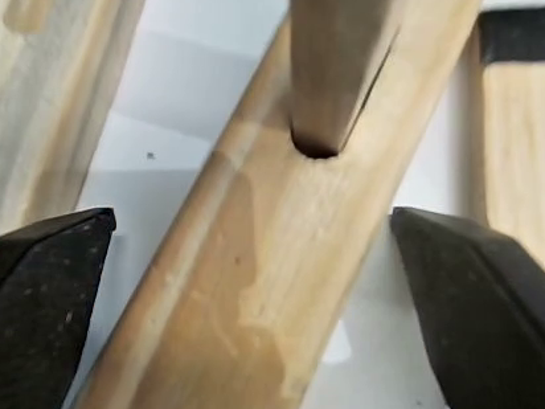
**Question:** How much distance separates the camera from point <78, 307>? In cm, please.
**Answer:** about 8.4 cm

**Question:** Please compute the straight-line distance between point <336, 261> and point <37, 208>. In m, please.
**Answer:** about 0.080 m

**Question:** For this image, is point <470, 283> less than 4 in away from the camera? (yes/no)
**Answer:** yes

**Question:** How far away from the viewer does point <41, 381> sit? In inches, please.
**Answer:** about 2.8 in

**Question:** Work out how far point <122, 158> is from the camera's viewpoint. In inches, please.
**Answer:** about 4.8 in

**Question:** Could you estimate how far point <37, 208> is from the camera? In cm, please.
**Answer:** about 10.6 cm

